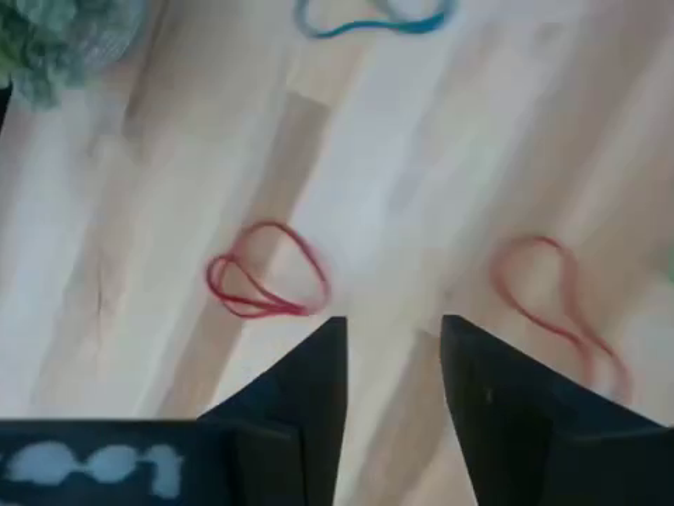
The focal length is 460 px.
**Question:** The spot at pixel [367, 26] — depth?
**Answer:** 23.8 centimeters.

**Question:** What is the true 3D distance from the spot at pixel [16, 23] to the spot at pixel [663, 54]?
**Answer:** 28.0 centimeters.

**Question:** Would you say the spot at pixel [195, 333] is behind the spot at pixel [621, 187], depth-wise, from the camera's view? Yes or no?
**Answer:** Yes.

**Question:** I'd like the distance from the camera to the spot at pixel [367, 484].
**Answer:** 25.6 centimeters.

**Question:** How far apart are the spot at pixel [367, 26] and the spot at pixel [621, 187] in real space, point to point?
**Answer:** 15.0 centimeters.

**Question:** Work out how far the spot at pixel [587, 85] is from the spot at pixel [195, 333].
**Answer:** 25.5 centimeters.

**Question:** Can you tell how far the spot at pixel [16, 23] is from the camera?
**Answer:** 19.6 centimeters.

